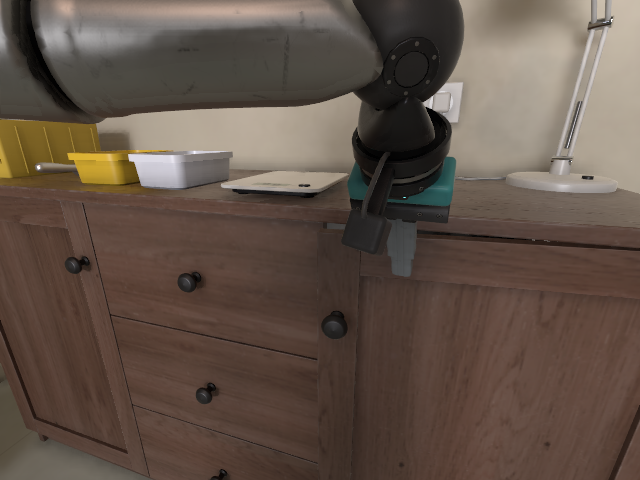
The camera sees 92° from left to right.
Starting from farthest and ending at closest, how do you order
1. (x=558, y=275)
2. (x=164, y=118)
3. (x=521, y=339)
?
(x=164, y=118), (x=521, y=339), (x=558, y=275)

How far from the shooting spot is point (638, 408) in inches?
14.98

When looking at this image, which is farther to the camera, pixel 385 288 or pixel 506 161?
pixel 506 161

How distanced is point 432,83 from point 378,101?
3.0 centimetres

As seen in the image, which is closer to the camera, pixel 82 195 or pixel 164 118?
pixel 82 195

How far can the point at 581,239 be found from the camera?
333 mm

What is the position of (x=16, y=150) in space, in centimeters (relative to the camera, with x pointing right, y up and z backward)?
(-68.8, 20.3, -70.1)

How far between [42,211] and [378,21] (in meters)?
0.73

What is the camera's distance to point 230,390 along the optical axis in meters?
0.59

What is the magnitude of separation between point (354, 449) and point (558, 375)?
314mm

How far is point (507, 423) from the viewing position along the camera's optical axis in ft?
1.39

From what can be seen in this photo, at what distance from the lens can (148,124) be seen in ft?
3.12

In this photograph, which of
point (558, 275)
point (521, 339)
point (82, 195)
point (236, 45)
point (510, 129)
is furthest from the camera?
point (510, 129)

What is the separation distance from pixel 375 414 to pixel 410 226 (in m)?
0.33

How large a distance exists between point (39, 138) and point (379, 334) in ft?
2.94

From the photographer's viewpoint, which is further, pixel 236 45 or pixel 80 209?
pixel 80 209

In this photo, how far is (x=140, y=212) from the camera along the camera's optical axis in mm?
527

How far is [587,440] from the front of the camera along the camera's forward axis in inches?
16.08

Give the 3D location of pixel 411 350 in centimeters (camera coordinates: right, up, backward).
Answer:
(12.4, -15.0, -41.9)

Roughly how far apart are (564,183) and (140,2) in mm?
622

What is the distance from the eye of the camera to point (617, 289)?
337 millimetres

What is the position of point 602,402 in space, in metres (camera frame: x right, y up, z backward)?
(0.354, -0.204, -0.388)

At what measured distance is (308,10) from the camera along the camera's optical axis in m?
0.15
